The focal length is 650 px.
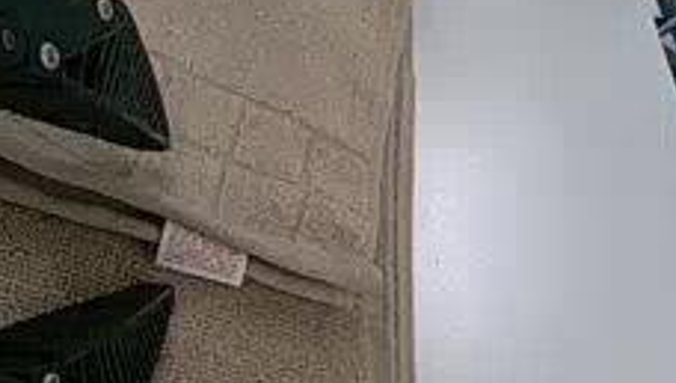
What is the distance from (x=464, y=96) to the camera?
1.149ft

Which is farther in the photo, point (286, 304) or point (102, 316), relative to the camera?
point (286, 304)

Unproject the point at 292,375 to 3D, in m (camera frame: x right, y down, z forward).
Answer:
(-0.015, 0.062, 0.217)

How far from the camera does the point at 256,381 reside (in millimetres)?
211

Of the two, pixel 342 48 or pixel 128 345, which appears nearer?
pixel 128 345

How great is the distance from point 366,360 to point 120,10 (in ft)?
0.456

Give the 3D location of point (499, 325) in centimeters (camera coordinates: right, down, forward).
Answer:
(7.1, 5.8, 27.3)

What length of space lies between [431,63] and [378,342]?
0.566 ft

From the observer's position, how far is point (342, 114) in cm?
27.9

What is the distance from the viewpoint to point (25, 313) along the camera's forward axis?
7.27 inches

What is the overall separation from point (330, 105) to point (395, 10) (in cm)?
8.8

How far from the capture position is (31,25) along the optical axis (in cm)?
14.5

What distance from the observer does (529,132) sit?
362mm

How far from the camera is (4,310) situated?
0.598 feet

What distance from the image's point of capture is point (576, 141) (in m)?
0.380

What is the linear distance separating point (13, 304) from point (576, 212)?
0.895ft

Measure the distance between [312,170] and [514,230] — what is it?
11.6cm

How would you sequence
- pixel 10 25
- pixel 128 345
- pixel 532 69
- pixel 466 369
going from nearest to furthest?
1. pixel 10 25
2. pixel 128 345
3. pixel 466 369
4. pixel 532 69

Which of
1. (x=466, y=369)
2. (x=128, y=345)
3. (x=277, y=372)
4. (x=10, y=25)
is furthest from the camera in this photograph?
(x=466, y=369)

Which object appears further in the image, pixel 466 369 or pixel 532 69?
pixel 532 69

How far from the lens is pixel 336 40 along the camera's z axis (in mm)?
303

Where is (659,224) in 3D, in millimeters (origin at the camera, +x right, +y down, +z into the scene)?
(196, 20, 374)

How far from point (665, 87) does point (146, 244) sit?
416 mm
